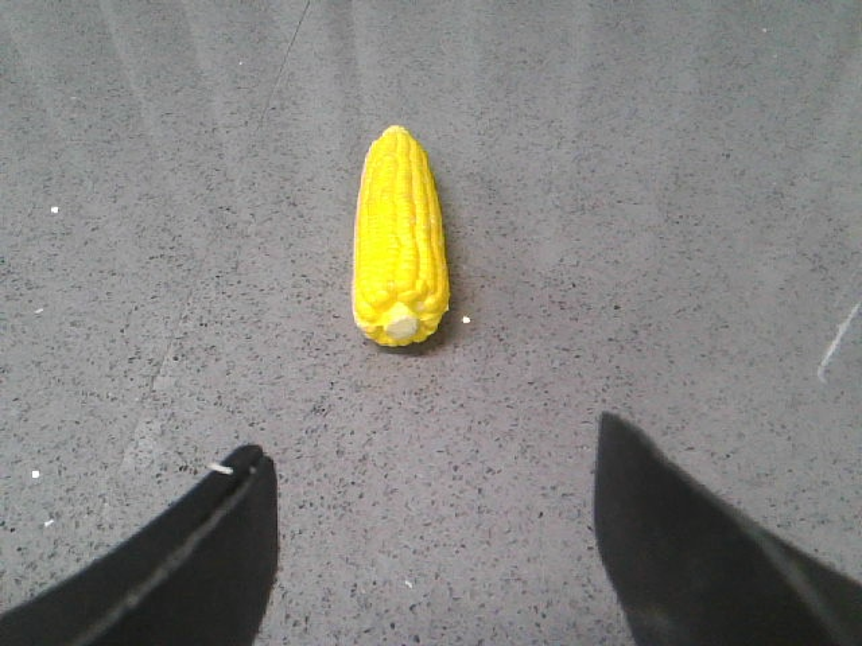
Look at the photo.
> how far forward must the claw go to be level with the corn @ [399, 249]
About 8.5 in, forward only.
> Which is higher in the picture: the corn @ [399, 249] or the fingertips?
The corn @ [399, 249] is higher in the picture.
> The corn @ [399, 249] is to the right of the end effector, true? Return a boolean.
false
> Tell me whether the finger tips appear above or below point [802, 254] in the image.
The finger tips appear below point [802, 254] in the image.
